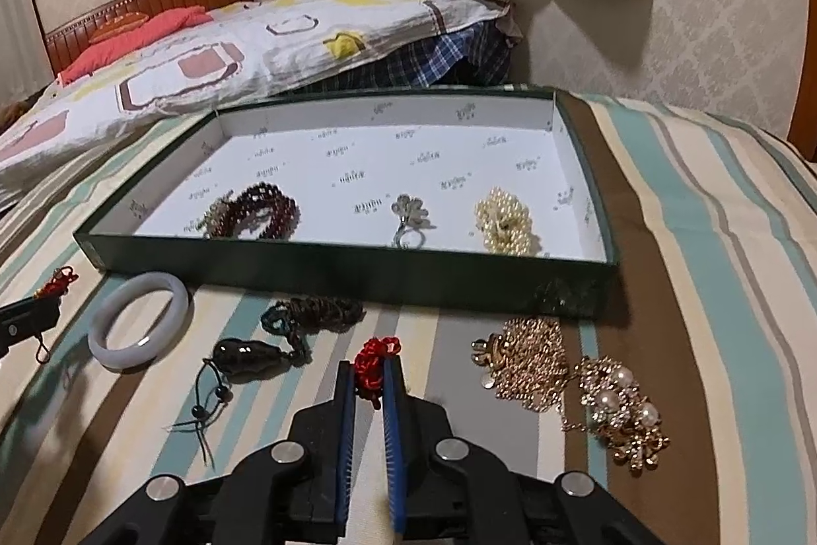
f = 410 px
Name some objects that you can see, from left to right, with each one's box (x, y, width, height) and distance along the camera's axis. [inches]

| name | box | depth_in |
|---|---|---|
| red pillow | [58, 6, 155, 80] | 61.5 |
| green jewelry box | [75, 87, 543, 231] | 10.7 |
| white jade bangle | [88, 272, 100, 99] | 7.5 |
| dark red bead bracelet | [209, 183, 90, 57] | 10.3 |
| black bead necklace | [212, 297, 152, 80] | 7.4 |
| gold chain necklace | [473, 317, 197, 157] | 6.1 |
| white pearl necklace | [475, 187, 61, 69] | 7.9 |

